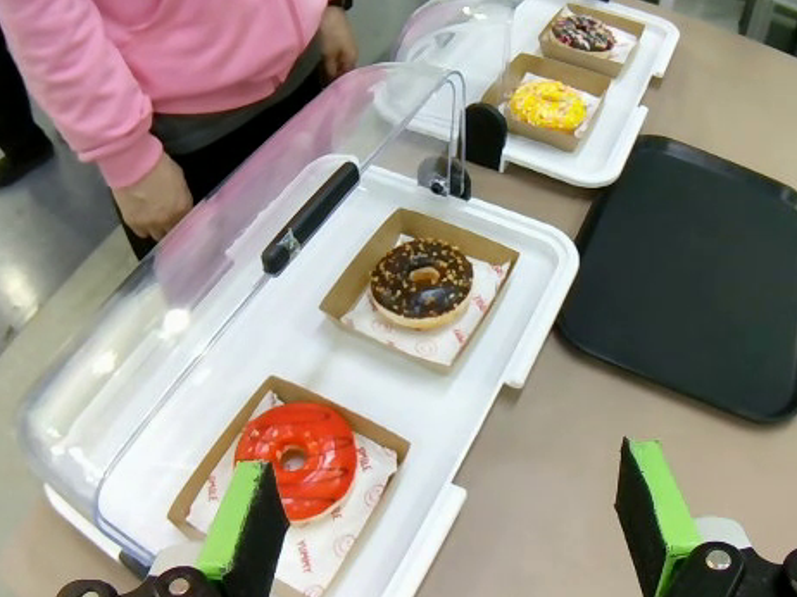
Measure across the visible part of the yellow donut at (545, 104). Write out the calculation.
Actual size ≈ 9.2 cm
Edges: (510, 96), (585, 111)
Apparent size = sqrt((585 - 510)^2 + (111 - 96)^2) = 76 px
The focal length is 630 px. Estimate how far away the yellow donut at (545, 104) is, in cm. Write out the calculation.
Depth = focal length * actual size / apparent size = 630 * 9.2 / 76 = 76.3 cm
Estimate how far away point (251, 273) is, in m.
0.343
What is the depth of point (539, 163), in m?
0.667
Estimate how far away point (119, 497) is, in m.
0.449
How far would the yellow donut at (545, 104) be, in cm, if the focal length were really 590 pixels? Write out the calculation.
Depth = focal length * actual size / apparent size = 590 * 9.2 / 76 = 71.4 cm
